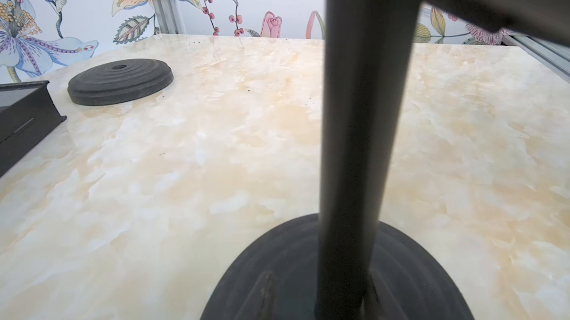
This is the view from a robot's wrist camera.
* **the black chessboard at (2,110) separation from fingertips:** 287 millimetres
